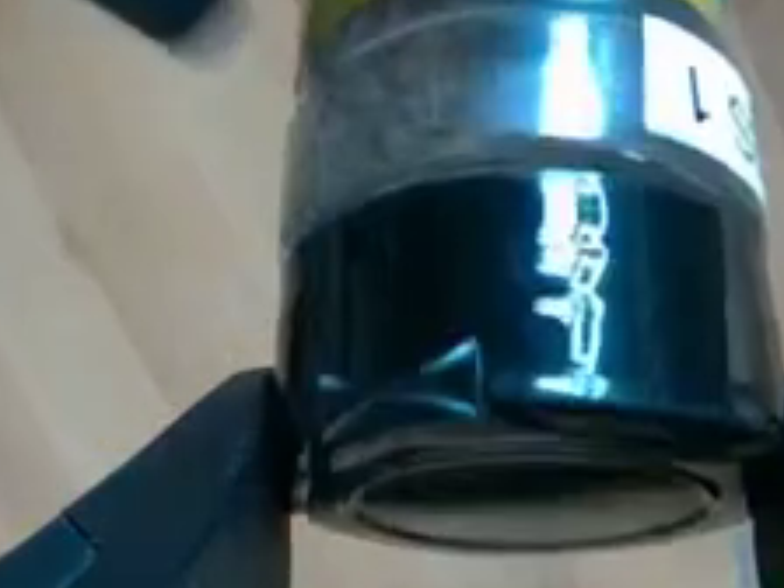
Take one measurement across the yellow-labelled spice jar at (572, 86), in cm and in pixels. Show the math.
Physical size ~ 4.0 cm
Endpoints: (296, 113), (742, 70)
Size in pixels = sqrt((742 - 296)**2 + (113 - 70)**2) = 448 px
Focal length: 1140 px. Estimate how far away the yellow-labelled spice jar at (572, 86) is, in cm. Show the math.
Depth = focal length * physical size / size in pixels = 1140 * 4.0 / 448 = 10.2 cm
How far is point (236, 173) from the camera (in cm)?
27.9
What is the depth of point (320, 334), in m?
0.090
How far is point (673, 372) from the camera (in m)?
0.083
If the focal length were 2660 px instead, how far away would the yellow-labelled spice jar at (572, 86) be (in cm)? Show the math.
Depth = focal length * physical size / size in pixels = 2660 * 4.0 / 448 = 23.8 cm
